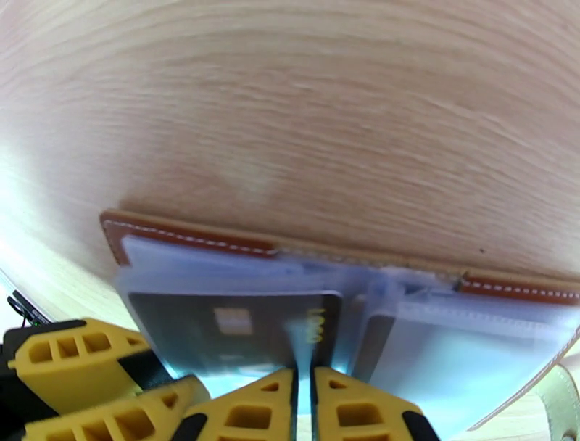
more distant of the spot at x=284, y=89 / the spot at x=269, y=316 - The spot at x=269, y=316.
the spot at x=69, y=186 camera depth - 8.4cm.
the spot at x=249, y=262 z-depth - 7.2cm.
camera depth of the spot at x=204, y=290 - 7.0cm.
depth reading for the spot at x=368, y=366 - 8.1cm.
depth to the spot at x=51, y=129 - 7.0cm.
